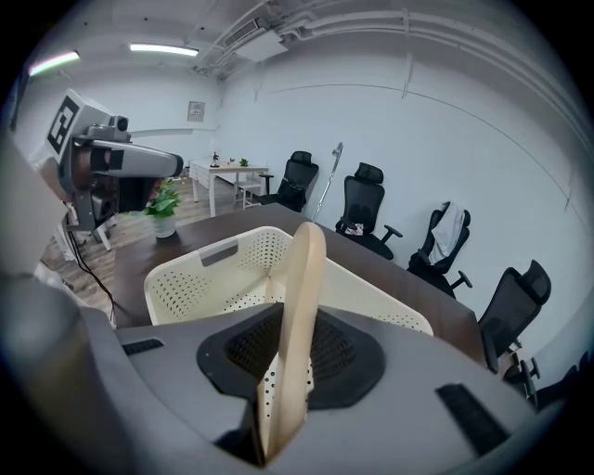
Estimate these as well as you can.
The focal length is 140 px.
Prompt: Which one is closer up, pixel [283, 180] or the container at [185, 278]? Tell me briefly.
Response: Of pixel [283, 180] and the container at [185, 278], nearest the camera position is the container at [185, 278].

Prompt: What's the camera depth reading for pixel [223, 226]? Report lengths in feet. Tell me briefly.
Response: Looking through the camera, pixel [223, 226] is about 1.7 feet away.

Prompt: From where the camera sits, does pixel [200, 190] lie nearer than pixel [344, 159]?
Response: no

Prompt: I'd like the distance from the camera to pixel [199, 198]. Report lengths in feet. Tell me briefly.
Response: The estimated depth of pixel [199, 198] from the camera is 8.1 feet.

